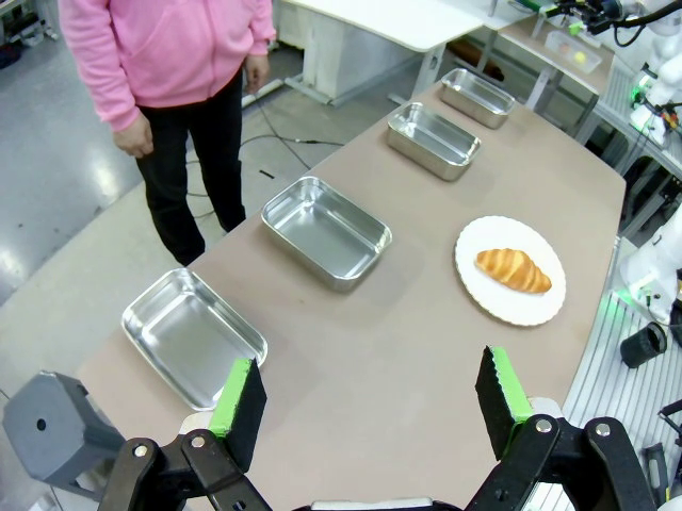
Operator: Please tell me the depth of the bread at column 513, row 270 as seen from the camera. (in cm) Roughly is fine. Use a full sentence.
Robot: The bread at column 513, row 270 lies at roughly 60 centimetres from the camera.
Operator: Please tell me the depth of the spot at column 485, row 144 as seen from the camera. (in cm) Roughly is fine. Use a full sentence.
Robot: The spot at column 485, row 144 lies at roughly 84 centimetres from the camera.
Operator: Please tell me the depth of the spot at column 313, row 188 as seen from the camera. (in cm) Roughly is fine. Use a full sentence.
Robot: The spot at column 313, row 188 lies at roughly 63 centimetres from the camera.
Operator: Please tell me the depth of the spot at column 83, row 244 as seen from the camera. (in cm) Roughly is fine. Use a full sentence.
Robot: The spot at column 83, row 244 lies at roughly 153 centimetres from the camera.
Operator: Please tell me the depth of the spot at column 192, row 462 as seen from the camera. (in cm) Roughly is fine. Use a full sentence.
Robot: The spot at column 192, row 462 lies at roughly 8 centimetres from the camera.
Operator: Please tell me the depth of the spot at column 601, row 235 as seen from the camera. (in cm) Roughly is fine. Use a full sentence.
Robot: The spot at column 601, row 235 lies at roughly 74 centimetres from the camera.
